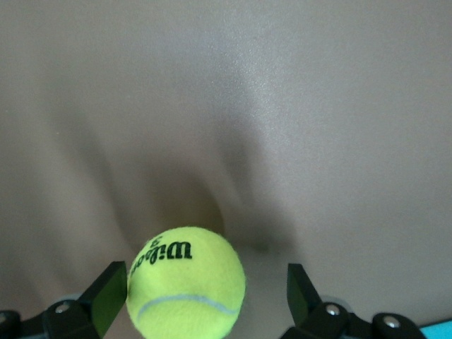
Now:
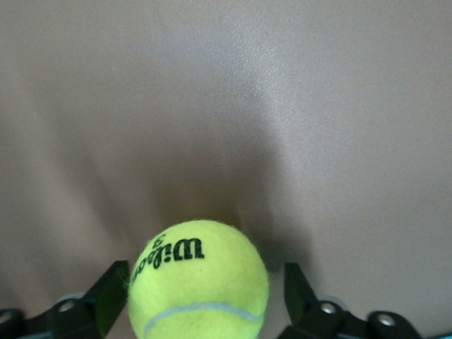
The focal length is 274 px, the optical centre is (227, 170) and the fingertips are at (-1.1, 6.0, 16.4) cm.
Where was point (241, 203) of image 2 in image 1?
[231, 205]
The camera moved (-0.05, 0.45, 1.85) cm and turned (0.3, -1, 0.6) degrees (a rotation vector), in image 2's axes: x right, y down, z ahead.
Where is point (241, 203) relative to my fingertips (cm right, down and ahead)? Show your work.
Same point in image 1: (231, 205)
Lens distortion: small
Corrected for the turn = (231, 205) rotated by (-0.3, 1, -0.6) degrees = (236, 206)
Disparity in x = 236 - 241 = -5 px, too small to triangulate
Depth ~ 16.0 cm
Right of the camera = (x - centre x) * depth / focal length = (241 - 227) * 16.0 / 274 = 0.8 cm
Down from the camera = (y - centre y) * depth / focal length = (203 - 170) * 16.0 / 274 = 1.9 cm
Offset = (right, down, depth) - fingertips = (0.8, 1.9, 16.0) - (-1.1, 6.0, 16.4) = (1.9, -4.1, -0.4) cm
Would the fingertips close on that exact spot? no
